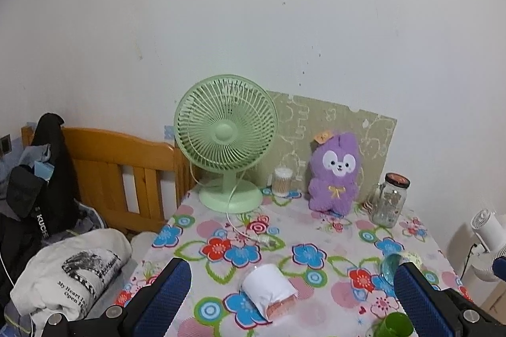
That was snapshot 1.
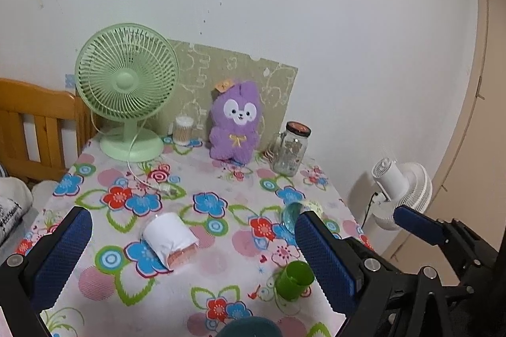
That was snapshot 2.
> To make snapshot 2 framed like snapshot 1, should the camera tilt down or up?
up
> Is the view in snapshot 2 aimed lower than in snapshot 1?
yes
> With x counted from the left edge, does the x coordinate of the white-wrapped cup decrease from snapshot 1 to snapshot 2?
yes
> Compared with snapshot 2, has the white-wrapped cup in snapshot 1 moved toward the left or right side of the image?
right
